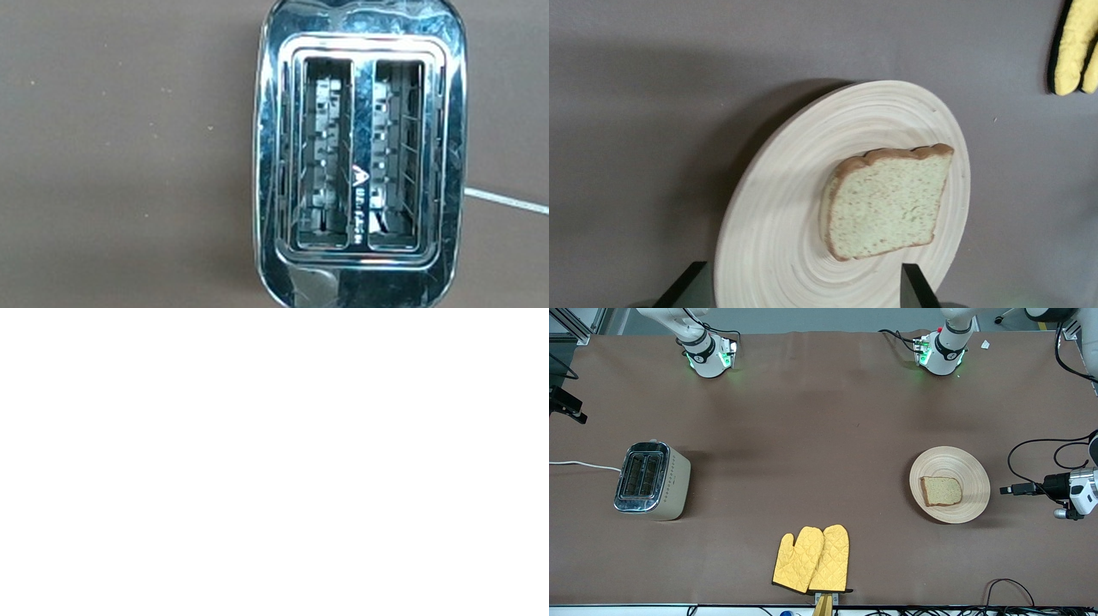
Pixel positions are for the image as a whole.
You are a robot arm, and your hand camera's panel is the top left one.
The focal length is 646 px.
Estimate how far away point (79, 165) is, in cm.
63.8
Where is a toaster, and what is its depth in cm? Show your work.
Pixel: (366, 149)
Edge pixels: (253, 145), (464, 156)
Size in the image = sqrt((464 - 253)^2 + (156 - 145)^2) = 211 px
Real size ≈ 15.3 cm
Depth = focal length * real size / size in the image = 646 * 15.3 / 211 = 46.8 cm
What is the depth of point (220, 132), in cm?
63.8
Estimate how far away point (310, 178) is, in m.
0.520
